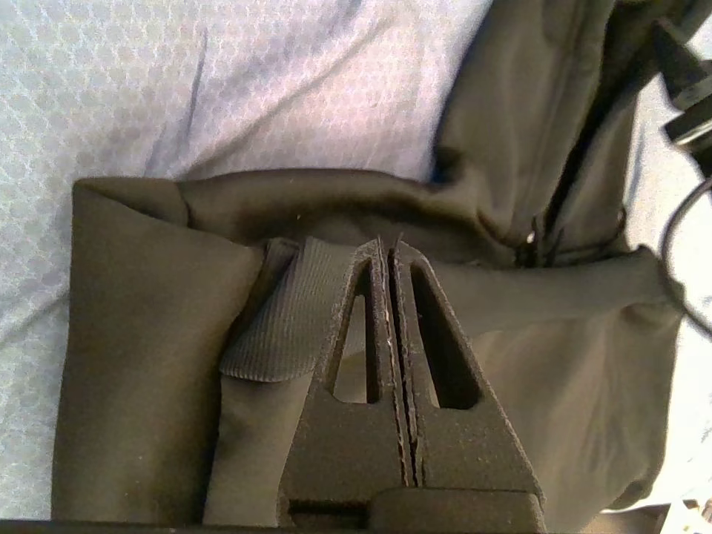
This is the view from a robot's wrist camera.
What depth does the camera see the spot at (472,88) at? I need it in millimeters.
297
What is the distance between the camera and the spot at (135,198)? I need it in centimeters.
17.3
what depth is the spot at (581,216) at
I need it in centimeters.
38.8
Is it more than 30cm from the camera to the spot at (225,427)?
No.
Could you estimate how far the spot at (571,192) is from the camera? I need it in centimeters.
36.4
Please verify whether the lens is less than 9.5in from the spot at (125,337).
Yes.
